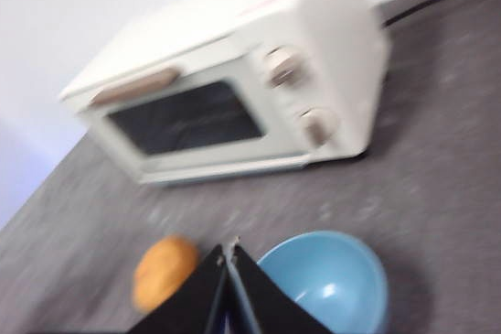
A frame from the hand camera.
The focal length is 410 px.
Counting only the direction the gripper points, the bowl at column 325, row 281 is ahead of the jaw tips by 19.5 cm.
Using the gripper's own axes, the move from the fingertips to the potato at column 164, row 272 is 6.6 cm left, 18.1 cm down and 25.4 cm forward.
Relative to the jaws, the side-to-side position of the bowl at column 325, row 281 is 8.8 cm right.
